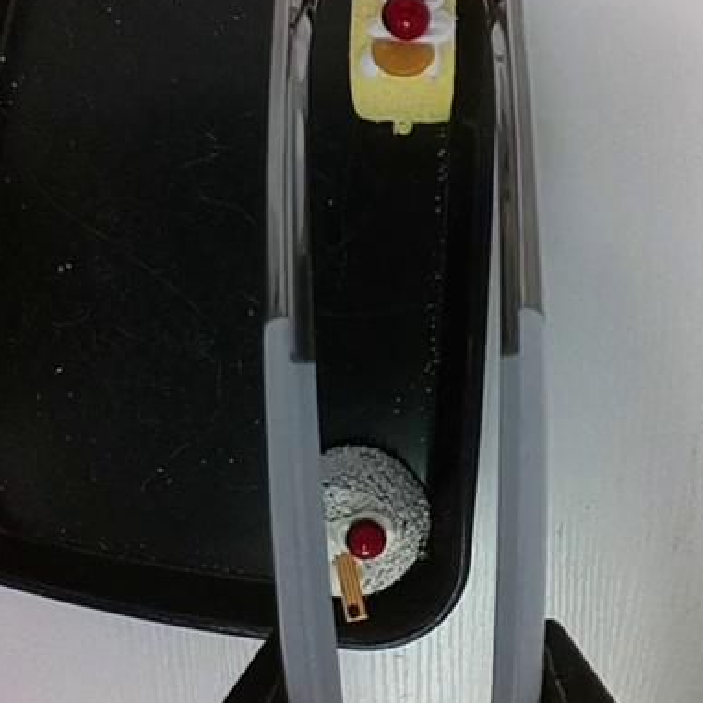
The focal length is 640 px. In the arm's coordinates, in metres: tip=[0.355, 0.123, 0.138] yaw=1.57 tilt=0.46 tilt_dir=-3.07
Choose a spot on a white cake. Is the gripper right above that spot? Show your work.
White cake: at (371, 524)
Spot straight below the gripper: (432, 470)
Offset right in the picture ≈ -0.019 m
Offset up in the picture ≈ -0.010 m
Picture right, in the arm's axes = (cos(yaw), sin(yaw)) = (cos(1.57), sin(1.57)) = (0.001, 1.000)
Picture up, in the arm's axes = (-sin(yaw), cos(yaw)) = (-1.000, 0.001)
Move = offset right × picture right + offset up × picture up = -0.019 × (0.001, 1.000) + (-0.010) × (-1.000, 0.001) = (0.010, -0.019) m
New position = tip + move = (0.355, 0.123) + (0.010, -0.019) = (0.365, 0.104) m
Distance to move = √(0.010² + (-0.019)²) = 0.021 m
Lined up (within 0.02 m)? 0.021 ≥ 0.02, so no
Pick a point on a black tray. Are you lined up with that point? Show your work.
Black tray: at (122, 257)
Spot straight below the gripper: (432, 470)
Offset right in the picture ≈ -0.123 m
Offset up in the picture ≈ 0.083 m
Picture right, in the arm's axes = (cos(yaw), sin(yaw)) = (cos(1.57), sin(1.57)) = (0.001, 1.000)
Picture up, in the arm's axes = (-sin(yaw), cos(yaw)) = (-1.000, 0.001)
Move = offset right × picture right + offset up × picture up = -0.123 × (0.001, 1.000) + 0.083 × (-1.000, 0.001) = (-0.083, -0.123) m
New position = tip + move = (0.355, 0.123) + (-0.083, -0.123) = (0.272, 0.000) m
Distance to move = √((-0.083)² + (-0.123)²) = 0.148 m
Lined up (within 0.02 m)? 0.148 ≥ 0.02, so no
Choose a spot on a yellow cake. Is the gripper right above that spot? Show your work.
Yellow cake: at (403, 45)
Spot straight below the gripper: (432, 470)
Offset right in the picture ≈ -0.006 m
Offset up in the picture ≈ 0.138 m
Picture right, in the arm's axes = (cos(yaw), sin(yaw)) = (cos(1.57), sin(1.57)) = (0.001, 1.000)
Picture up, in the arm's axes = (-sin(yaw), cos(yaw)) = (-1.000, 0.001)
Move = offset right × picture right + offset up × picture up = -0.006 × (0.001, 1.000) + 0.138 × (-1.000, 0.001) = (-0.138, -0.006) m
New position = tip + move = (0.355, 0.123) + (-0.138, -0.006) = (0.217, 0.117) m
Distance to move = √((-0.138)² + (-0.006)²) = 0.138 m
Lined up (within 0.02 m)? 0.138 ≥ 0.02, so no
